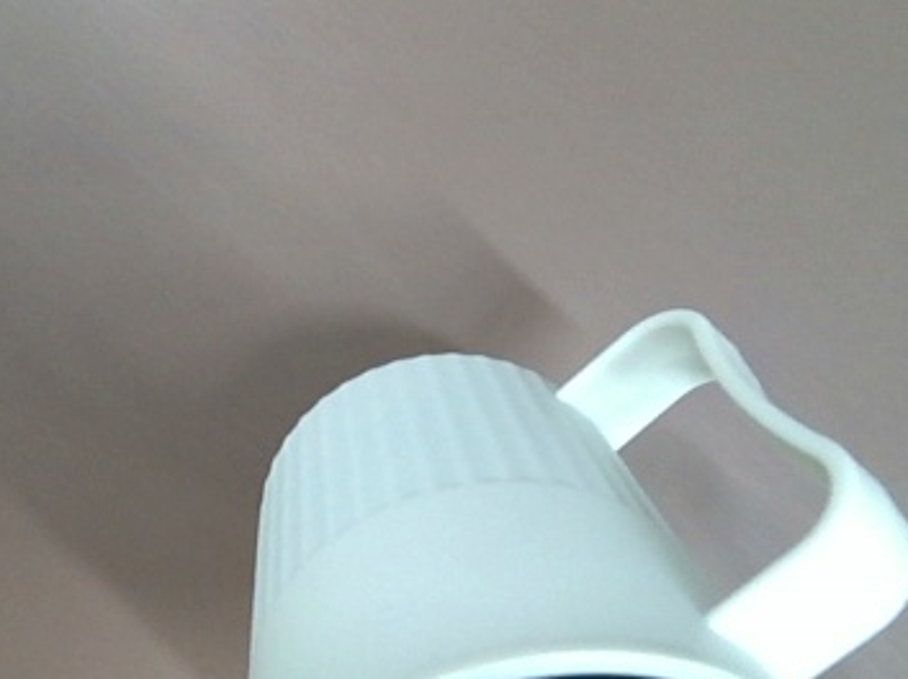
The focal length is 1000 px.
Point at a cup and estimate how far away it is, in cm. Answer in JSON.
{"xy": [500, 669], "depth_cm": 11.5}
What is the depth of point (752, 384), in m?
0.177
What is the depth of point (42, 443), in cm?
25.7
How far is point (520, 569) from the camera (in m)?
0.129
